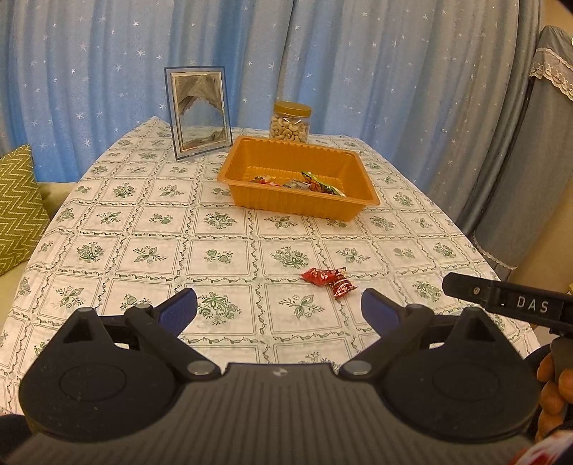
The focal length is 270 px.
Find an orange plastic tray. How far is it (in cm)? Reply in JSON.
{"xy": [251, 157], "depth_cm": 58.4}
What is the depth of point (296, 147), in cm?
57.3
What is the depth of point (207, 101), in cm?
58.7
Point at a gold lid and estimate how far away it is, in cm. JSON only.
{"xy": [291, 108], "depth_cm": 59.1}
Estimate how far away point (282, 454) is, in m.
0.04
